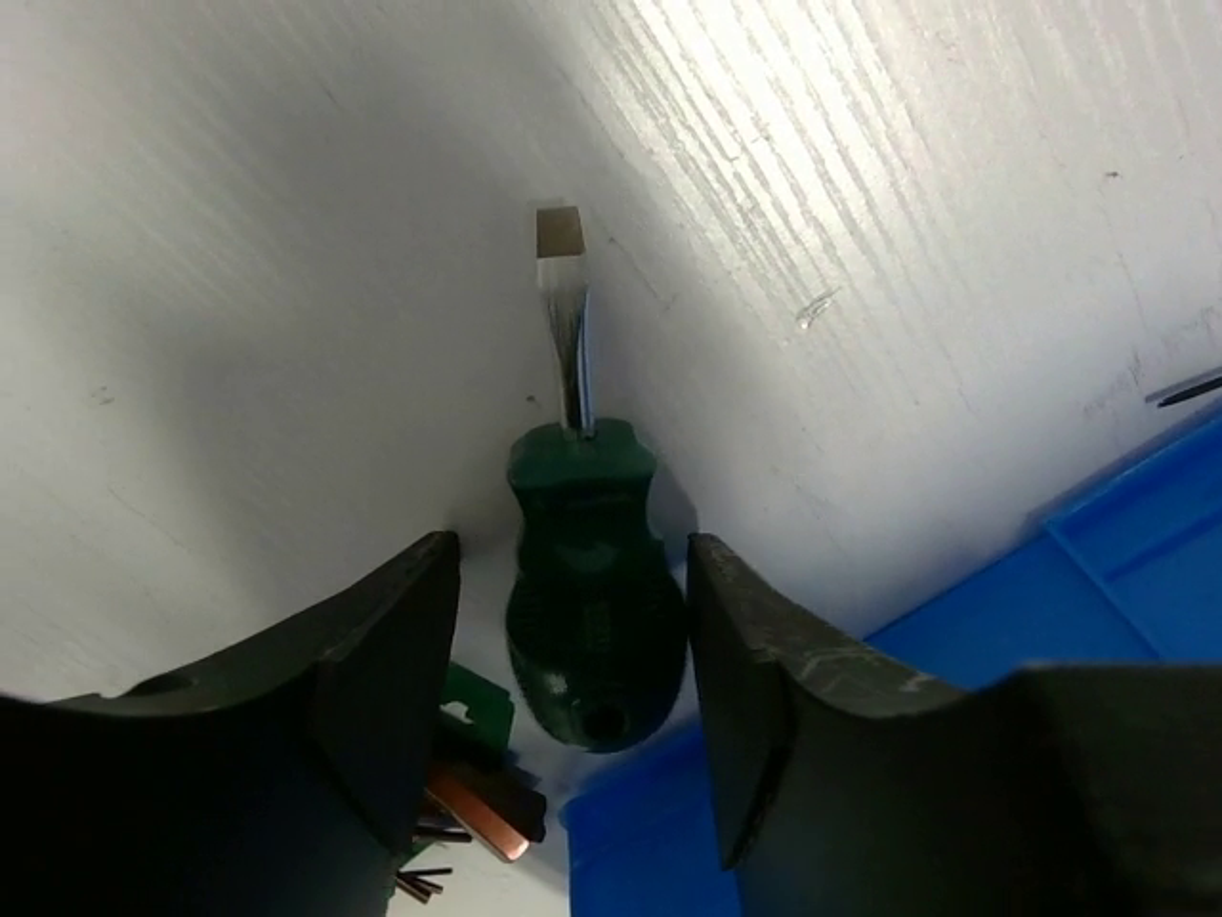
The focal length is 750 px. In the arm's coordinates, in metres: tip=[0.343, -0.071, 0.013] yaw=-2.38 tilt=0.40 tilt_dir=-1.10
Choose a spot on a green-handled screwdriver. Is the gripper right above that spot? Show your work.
Green-handled screwdriver: pixel (592, 631)
Going straight down, the gripper lands at: (569, 550)
Offset right in the picture ≈ 0.001 m
Offset up in the picture ≈ 0.003 m
Picture right, in the arm's axes = (cos(yaw), sin(yaw)) = (cos(-2.38), sin(-2.38)) = (-0.724, -0.690)
Picture up, in the arm's axes = (-sin(yaw), cos(yaw)) = (0.690, -0.724)
Move = offset right · picture right + offset up · picture up = 0.001 · (-0.724, -0.690) + 0.003 · (0.690, -0.724) = (0.001, -0.003) m
Target = tip + move = (0.343, -0.071) + (0.001, -0.003) = (0.344, -0.074) m
Length of the move = √(0.001² + (-0.003)²) = 0.003 m
Lined up (within 0.02 m)? 0.003 < 0.02, so yes
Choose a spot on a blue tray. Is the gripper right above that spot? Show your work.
Blue tray: pixel (1089, 593)
Going straight down, the gripper lands at: (569, 550)
Offset right in the picture ≈ 0.100 m
Offset up in the picture ≈ -0.005 m
Picture right, in the arm's axes = (cos(yaw), sin(yaw)) = (cos(-2.38), sin(-2.38)) = (-0.724, -0.690)
Picture up, in the arm's axes = (-sin(yaw), cos(yaw)) = (0.690, -0.724)
Move = offset right · picture right + offset up · picture up = 0.100 · (-0.724, -0.690) + (-0.005) · (0.690, -0.724) = (-0.076, -0.065) m
Target = tip + move = (0.343, -0.071) + (-0.076, -0.065) = (0.267, -0.136) m
Length of the move = √((-0.076)² + (-0.065)²) = 0.100 m
Lined up (within 0.02 m)? 0.100 ≥ 0.02, so no
